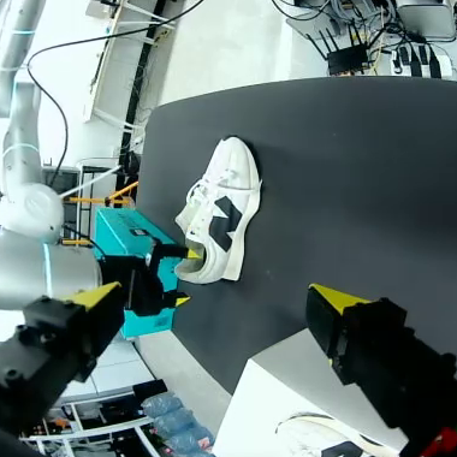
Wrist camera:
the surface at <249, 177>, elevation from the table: 29 mm
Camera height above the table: 350 mm
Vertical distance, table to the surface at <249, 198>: 23 mm
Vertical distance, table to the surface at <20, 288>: 394 mm
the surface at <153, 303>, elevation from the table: 208 mm
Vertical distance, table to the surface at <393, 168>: 0 mm
